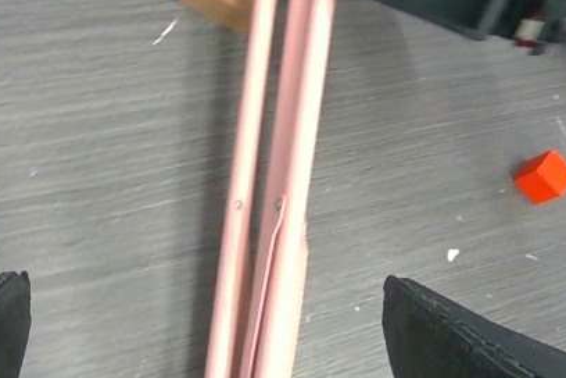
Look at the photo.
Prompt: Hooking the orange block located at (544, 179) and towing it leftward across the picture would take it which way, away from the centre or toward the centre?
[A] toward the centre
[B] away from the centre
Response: A

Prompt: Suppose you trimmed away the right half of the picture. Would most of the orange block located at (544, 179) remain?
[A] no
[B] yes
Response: A

